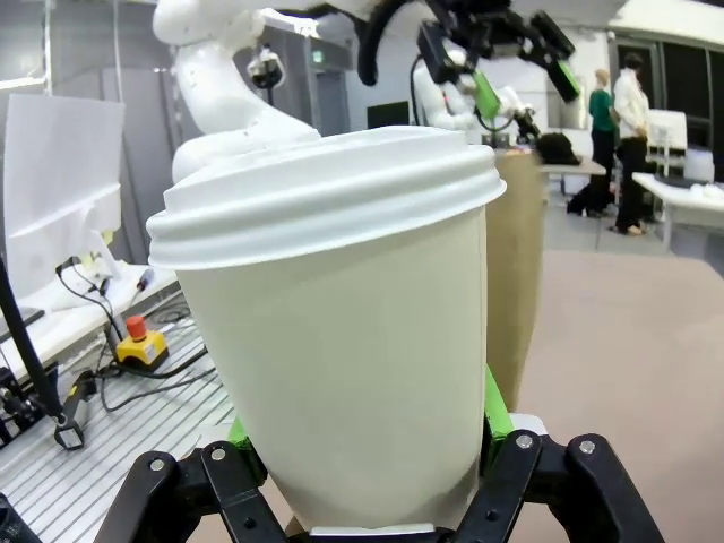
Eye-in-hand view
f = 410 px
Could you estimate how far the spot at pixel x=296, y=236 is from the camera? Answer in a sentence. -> The scene depth at the spot at pixel x=296, y=236 is 2.6 inches.
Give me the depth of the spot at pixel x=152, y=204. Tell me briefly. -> The depth of the spot at pixel x=152, y=204 is 126.6 inches.
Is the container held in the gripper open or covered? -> Covered with a lid
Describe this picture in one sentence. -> A robot gripper holds a white lidded paper cup in a lab, with a white robot arm behind it and two people standing in the background.
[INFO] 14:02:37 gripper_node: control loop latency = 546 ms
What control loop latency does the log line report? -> The log line reports a control loop latency of 546 ms.
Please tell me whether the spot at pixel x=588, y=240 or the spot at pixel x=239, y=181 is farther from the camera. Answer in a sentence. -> Of the spot at pixel x=588, y=240 and the spot at pixel x=239, y=181, the camera is farther from the spot at pixel x=588, y=240.
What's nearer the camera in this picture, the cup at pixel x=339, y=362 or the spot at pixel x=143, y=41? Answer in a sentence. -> Depth-wise, of the cup at pixel x=339, y=362 and the spot at pixel x=143, y=41, the nearer is the cup at pixel x=339, y=362.
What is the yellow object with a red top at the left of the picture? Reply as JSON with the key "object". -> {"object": "emergency stop button"}
